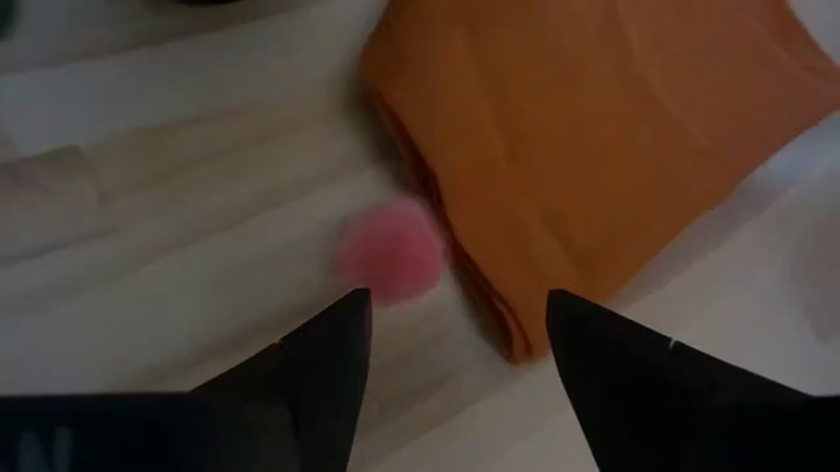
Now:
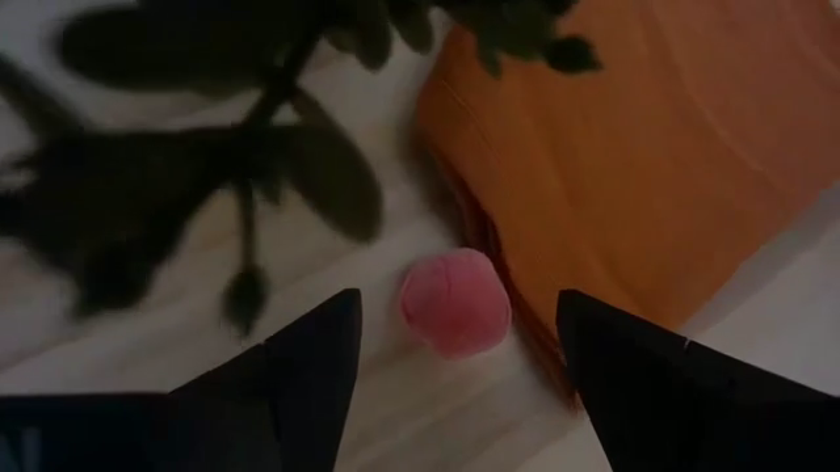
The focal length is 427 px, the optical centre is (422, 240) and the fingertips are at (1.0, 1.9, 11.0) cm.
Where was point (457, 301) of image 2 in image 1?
[398, 252]
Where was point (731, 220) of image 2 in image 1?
[671, 188]
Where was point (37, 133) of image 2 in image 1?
out of view
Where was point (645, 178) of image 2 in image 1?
[587, 142]
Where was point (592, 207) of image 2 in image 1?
[534, 167]
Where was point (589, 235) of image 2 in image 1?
[531, 193]
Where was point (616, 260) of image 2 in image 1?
[556, 219]
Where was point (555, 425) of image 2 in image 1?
[495, 375]
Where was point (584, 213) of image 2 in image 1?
[526, 171]
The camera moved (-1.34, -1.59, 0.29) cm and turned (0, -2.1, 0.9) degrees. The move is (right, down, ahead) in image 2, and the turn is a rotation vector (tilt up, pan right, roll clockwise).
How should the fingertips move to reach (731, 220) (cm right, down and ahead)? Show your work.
Match in image 1: (671, 188)
Lens distortion: small
With the camera's turn undone = (671, 188) rotated by (0, 2.1, -0.9) degrees = (692, 183)
Disparity in x = 692 - 731 = -39 px
Pixels from centre = 692 - 422 = 270 px
Depth = (focal length * move right - pixels from centre * move ahead) / disparity = (427 * (-1.34) - 270 * 0.29) / (-39) = (-572.18 - 78.3) / (-39) = -650.48 / (-39) = 16.7 cm
Right of the camera: about 12.3 cm
Down from the camera: about -0.8 cm
Offset = (right, down, depth) - fingertips = (12.3, -0.8, 16.7) - (1.0, 1.9, 11.0) = (11.3, -2.7, 5.7) cm
If I closed now, would that point be between the fingertips? no
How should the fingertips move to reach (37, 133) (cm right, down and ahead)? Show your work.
Match in image 1: out of view, so can't triangulate
Depth: about 11.1 cm
Right of the camera: about -10.2 cm
Down from the camera: about -2.8 cm
Offset = (right, down, depth) - fingertips = (-10.2, -2.8, 11.1) - (1.0, 1.9, 11.0) = (-11.2, -4.7, 0.1) cm
If I closed now, would that point be between the fingertips? no
